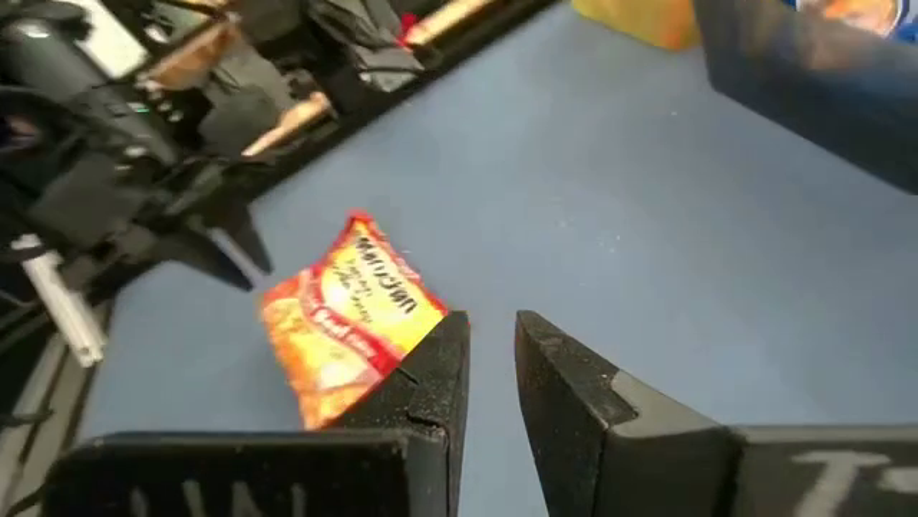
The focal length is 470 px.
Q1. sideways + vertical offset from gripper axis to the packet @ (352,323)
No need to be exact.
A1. Left by 8 centimeters and down by 9 centimeters.

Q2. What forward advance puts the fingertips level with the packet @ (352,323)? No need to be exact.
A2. 16 centimeters.

